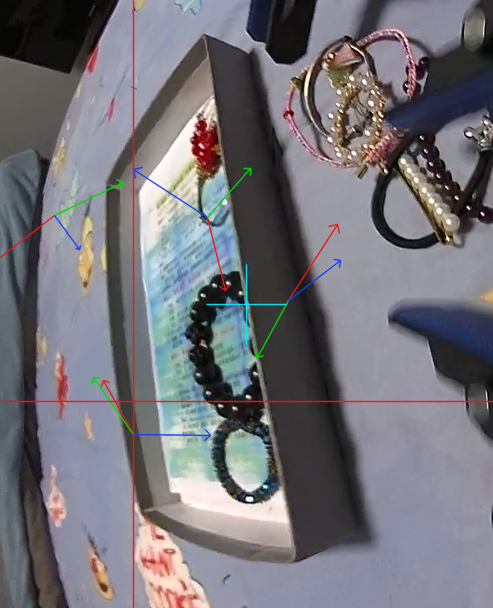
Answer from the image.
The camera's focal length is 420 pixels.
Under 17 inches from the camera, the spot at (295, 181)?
Yep
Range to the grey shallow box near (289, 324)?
7.2 inches
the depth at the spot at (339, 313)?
6.9 inches
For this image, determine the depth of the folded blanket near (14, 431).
37.8 inches
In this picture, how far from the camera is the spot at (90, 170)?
24.2 inches
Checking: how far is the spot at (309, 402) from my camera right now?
6.9 inches
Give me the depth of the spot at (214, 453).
9.9 inches
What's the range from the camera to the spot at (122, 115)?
19.2 inches
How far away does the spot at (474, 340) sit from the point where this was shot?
3.1 inches
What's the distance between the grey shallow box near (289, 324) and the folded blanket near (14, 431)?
42.0 inches
